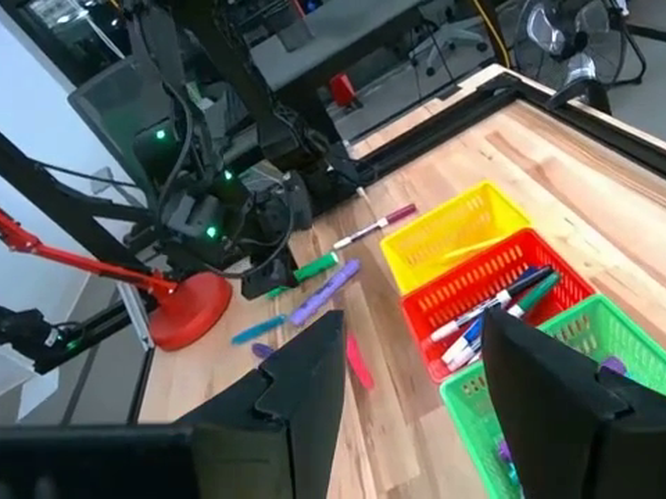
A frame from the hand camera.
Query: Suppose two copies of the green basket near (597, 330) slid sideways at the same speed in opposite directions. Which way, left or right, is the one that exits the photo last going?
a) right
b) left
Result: b
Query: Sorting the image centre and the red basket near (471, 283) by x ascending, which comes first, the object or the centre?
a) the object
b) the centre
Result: b
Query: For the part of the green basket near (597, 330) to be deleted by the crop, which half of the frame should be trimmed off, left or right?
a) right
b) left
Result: a
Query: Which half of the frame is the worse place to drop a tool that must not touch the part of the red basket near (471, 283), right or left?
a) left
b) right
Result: b
